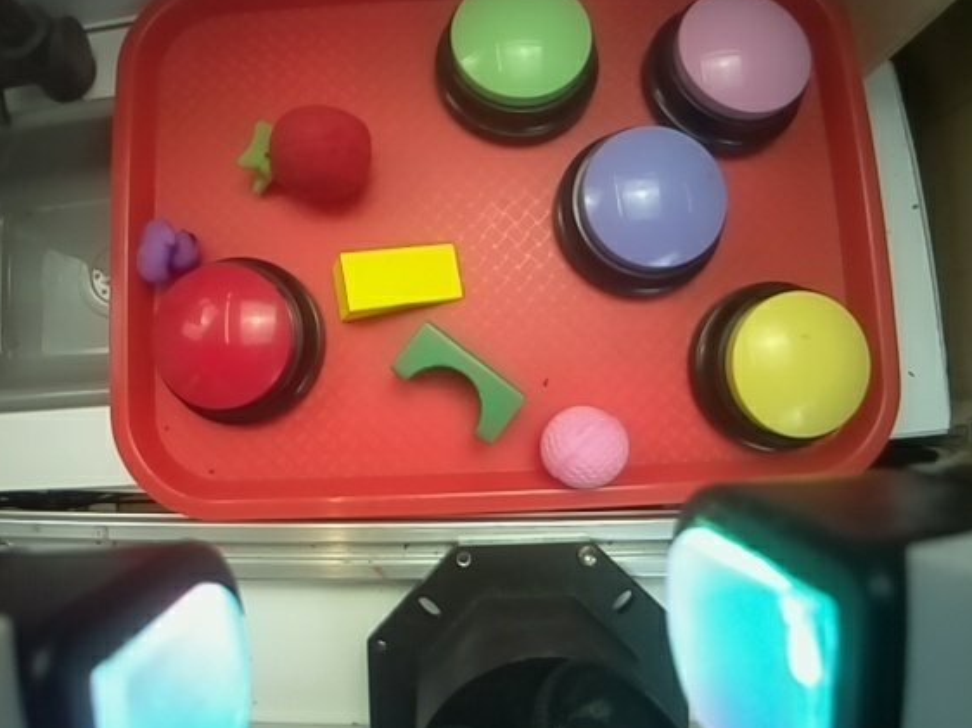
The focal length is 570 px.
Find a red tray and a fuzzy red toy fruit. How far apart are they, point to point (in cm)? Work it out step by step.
Red tray: at (149, 90), depth ≈ 30.7 cm
Fuzzy red toy fruit: at (320, 156), depth ≈ 28.1 cm
Difference in the image plane ≈ 11.7 cm
Depth difference = 30.7 - 28.1 = 2.6 cm
Total distance = √(difference in the image plane² + depth difference²) = √(11.7² + 2.6²) = 12.0 cm
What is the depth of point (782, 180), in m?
0.316
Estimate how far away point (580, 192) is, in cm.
28.7
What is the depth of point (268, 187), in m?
0.310
